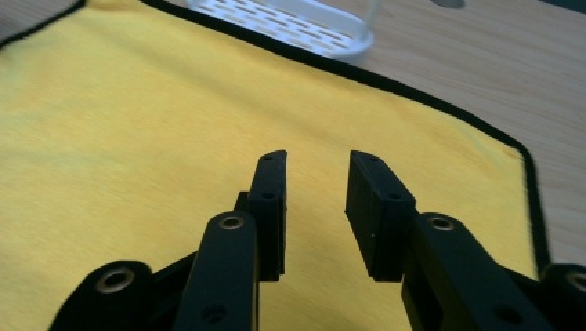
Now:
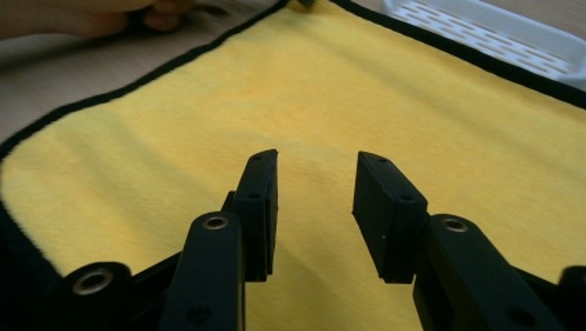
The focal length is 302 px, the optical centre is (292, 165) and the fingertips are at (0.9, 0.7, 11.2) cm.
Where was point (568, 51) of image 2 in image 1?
[351, 29]
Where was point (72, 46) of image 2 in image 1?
out of view
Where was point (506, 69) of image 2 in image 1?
[290, 51]
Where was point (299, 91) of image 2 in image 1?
[84, 97]
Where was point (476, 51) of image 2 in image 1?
[265, 37]
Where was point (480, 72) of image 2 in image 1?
[272, 56]
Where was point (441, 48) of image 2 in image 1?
[239, 37]
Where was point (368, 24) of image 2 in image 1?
[172, 18]
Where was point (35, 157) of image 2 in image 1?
out of view
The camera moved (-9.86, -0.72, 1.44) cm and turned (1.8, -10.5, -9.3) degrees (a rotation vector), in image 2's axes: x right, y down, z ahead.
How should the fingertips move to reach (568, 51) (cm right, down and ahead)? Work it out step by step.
Same point in image 1: (351, 29)
Lens distortion: small
With the camera's turn undone = (351, 29) rotated by (-1.8, 10.5, 9.3) degrees = (432, 49)
Disparity in x = 432 − 568 = -136 px
Pixels from centre = 432 − 292 = 140 px
Depth = (focal length × move right − pixels from centre × move ahead) / disparity = (302 × (-9.86) − 140 × 1.44) / (-136) = (-2977.72 − 201.6) / (-136) = -3179.32 / (-136) = 23.4 cm
Right of the camera ≈ 21.6 cm
Down from the camera ≈ -8.9 cm
From the fingertips = (right, down, depth) − fingertips = (21.6, -8.9, 23.4) − (0.9, 0.7, 11.2) = (20.7, -9.6, 12.2) cm
If I closed now, would that point be between the fingertips? no
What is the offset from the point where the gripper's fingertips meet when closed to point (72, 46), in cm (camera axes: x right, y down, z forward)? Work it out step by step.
Same point in image 1: out of view, so can't triangulate
Depth ≈ 22.3 cm
Right of the camera ≈ -16.5 cm
Down from the camera ≈ -8.9 cm
From the fingertips = (right, down, depth) − fingertips = (-16.5, -8.9, 22.3) − (0.9, 0.7, 11.2) = (-17.4, -9.6, 11.1) cm
If I closed now, would that point be between the fingertips? no
